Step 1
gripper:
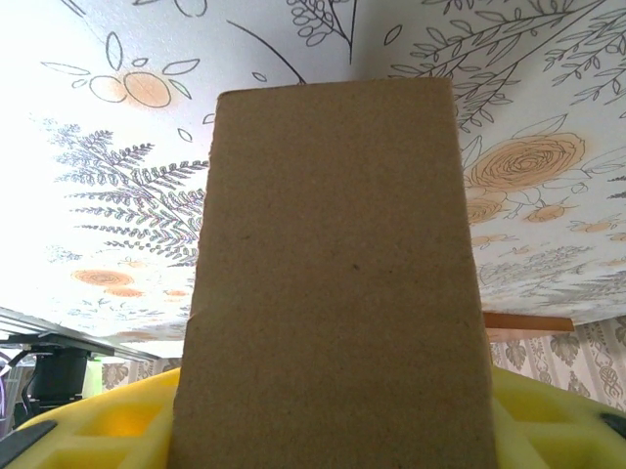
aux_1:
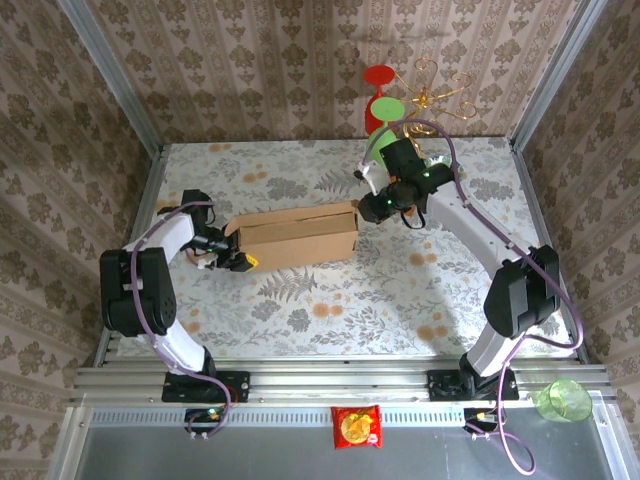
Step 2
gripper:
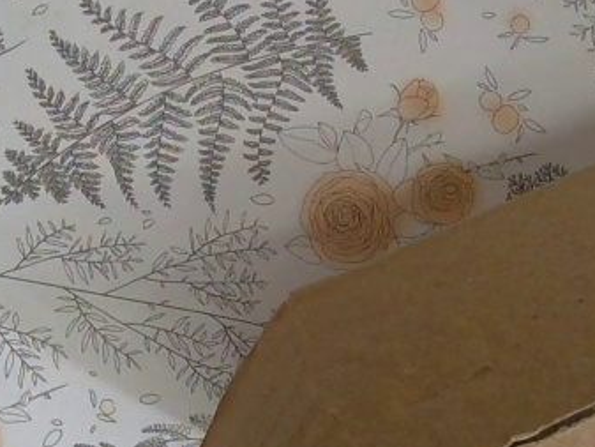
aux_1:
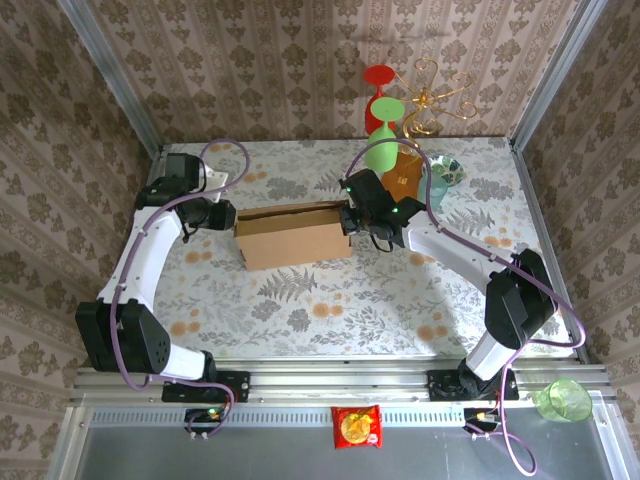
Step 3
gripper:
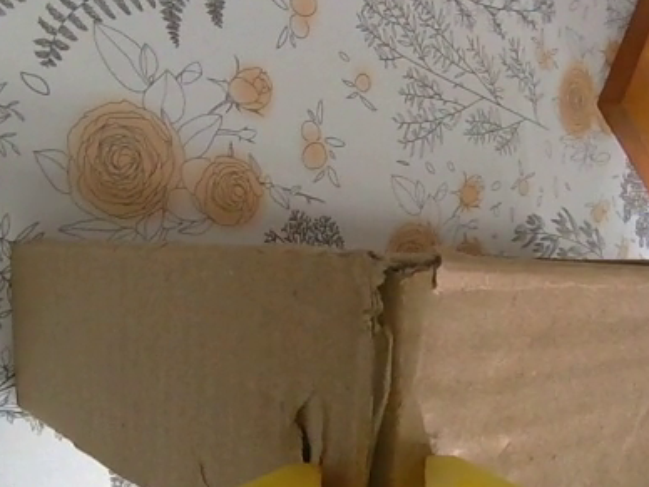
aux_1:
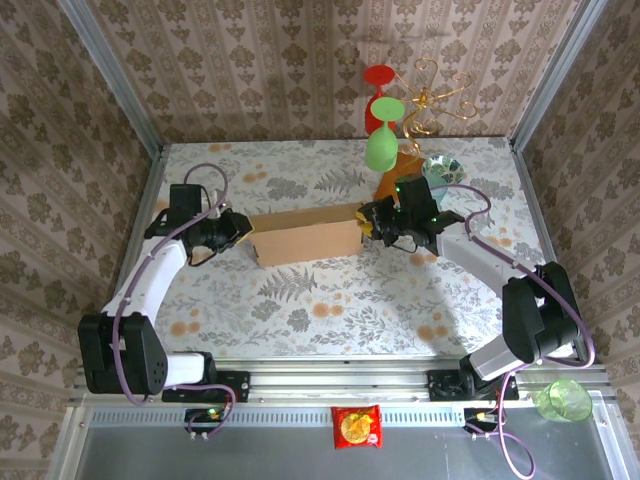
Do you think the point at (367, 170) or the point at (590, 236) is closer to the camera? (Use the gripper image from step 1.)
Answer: the point at (367, 170)
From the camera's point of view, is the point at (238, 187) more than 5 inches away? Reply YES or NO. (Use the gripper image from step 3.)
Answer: YES
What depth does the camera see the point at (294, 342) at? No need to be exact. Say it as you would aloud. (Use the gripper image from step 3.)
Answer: four inches
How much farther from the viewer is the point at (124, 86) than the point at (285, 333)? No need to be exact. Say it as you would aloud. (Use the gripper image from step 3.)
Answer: five inches
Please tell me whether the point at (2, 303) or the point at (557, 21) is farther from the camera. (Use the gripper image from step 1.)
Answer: the point at (2, 303)
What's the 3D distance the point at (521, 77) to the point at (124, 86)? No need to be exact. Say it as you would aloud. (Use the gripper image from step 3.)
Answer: nine inches
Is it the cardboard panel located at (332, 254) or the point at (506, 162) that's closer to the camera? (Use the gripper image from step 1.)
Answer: the cardboard panel located at (332, 254)
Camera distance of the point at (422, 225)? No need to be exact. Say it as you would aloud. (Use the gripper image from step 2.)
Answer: eleven inches
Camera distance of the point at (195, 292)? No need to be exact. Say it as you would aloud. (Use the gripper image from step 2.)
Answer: eleven inches
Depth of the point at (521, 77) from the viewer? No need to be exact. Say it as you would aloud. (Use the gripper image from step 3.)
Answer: fourteen inches
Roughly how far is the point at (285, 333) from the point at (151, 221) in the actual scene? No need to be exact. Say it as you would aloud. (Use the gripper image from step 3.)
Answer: six inches
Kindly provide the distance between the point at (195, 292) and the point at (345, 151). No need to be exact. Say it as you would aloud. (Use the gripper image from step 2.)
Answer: three inches
